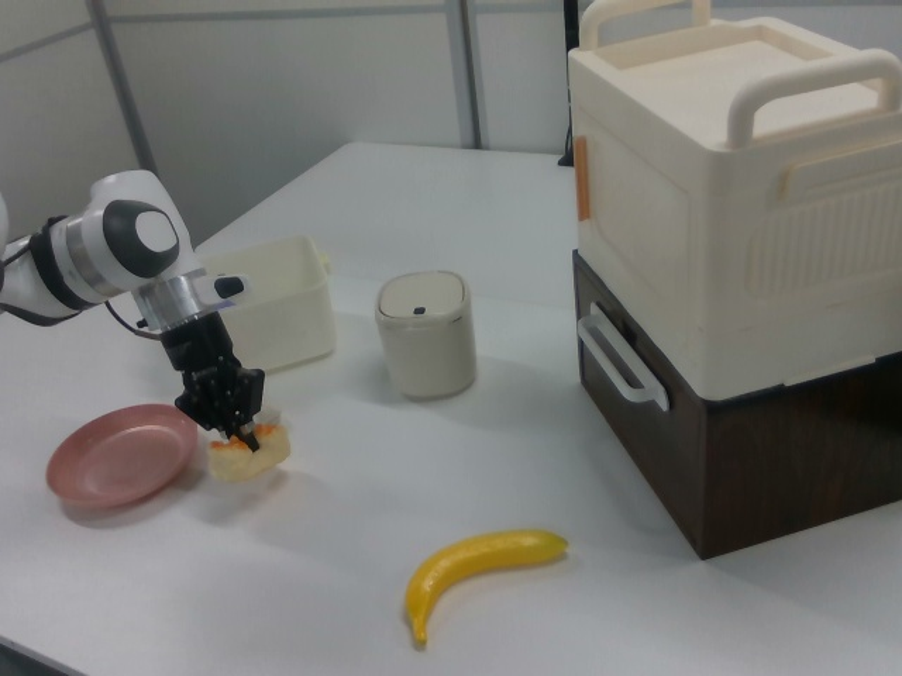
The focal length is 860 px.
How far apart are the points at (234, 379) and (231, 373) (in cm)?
0.9
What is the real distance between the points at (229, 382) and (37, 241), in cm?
26.0
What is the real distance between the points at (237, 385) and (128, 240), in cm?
22.8
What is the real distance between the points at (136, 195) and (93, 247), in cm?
10.2
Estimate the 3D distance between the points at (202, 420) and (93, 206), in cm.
29.2
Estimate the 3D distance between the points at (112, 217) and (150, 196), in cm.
9.5
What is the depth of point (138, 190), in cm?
96.3
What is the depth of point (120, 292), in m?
0.92
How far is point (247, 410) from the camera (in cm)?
102.3
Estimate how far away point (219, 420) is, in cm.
104.6
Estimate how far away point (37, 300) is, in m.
0.90
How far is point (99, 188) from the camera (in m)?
0.96
